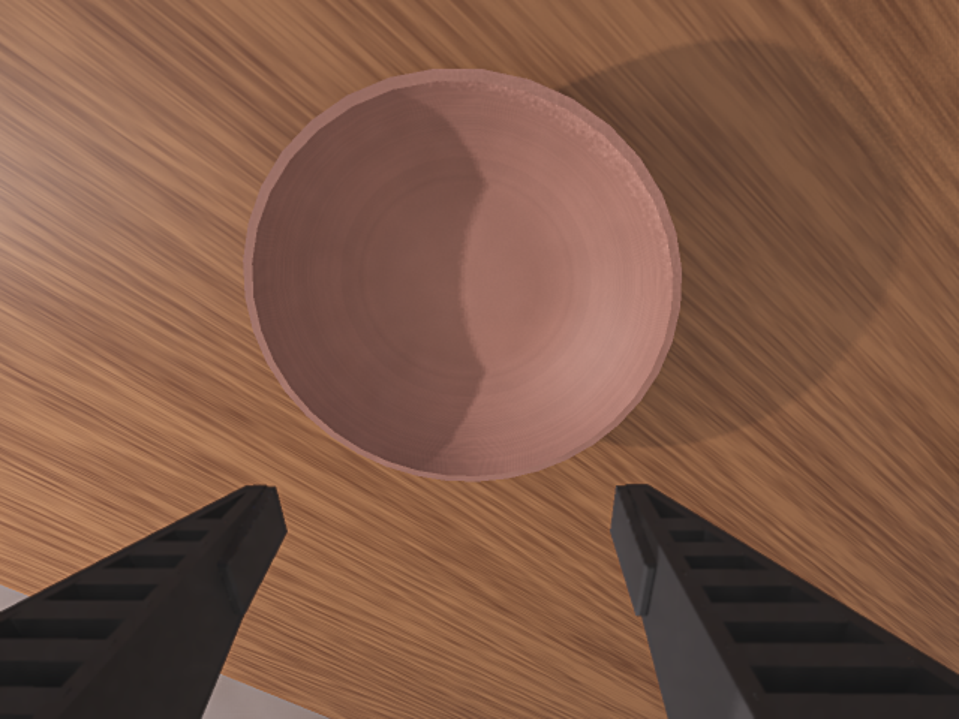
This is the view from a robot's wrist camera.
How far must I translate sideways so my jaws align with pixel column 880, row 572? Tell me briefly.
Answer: Around 240 mm right.
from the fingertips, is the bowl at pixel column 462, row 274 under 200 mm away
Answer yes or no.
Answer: yes
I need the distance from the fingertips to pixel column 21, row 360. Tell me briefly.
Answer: Approximately 248 mm.
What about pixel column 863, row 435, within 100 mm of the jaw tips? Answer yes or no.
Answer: no
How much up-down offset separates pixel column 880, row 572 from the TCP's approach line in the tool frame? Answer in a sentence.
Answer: I'd say 160 mm down.
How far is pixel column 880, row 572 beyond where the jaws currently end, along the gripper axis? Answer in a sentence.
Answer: Pixel column 880, row 572 is 125 mm ahead.
